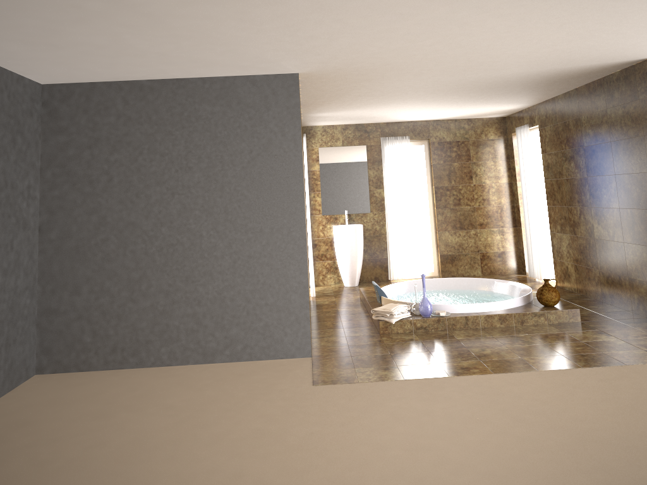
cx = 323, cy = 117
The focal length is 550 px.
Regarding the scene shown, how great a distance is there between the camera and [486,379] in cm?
391

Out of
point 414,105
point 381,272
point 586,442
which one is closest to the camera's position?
point 586,442

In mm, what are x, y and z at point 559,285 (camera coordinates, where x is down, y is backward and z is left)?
(2257, -7299, -3155)

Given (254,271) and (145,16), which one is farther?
(254,271)

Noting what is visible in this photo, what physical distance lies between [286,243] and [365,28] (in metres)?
2.10

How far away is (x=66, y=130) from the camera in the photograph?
4.90 metres

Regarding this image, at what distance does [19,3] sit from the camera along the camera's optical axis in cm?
302

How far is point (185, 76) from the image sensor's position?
4960 millimetres

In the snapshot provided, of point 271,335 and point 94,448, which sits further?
point 271,335

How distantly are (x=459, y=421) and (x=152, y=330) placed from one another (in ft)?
8.81

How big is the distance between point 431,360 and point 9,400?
126 inches

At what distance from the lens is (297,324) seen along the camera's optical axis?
4.72 metres

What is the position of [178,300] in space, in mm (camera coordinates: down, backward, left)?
(1586, -4722, 1254)

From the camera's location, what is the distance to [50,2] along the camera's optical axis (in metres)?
3.03

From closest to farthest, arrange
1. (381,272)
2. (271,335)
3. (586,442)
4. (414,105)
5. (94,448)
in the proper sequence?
(586,442)
(94,448)
(271,335)
(414,105)
(381,272)

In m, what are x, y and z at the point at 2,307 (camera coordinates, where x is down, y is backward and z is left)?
(1.46, -4.16, 2.44)

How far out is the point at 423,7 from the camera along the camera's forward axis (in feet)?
11.2

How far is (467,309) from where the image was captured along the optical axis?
551cm

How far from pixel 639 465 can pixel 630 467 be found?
0.17 ft

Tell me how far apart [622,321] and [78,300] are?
16.7 feet

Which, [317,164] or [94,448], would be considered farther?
[317,164]

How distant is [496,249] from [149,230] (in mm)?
5852

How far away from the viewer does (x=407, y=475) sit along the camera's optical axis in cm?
264
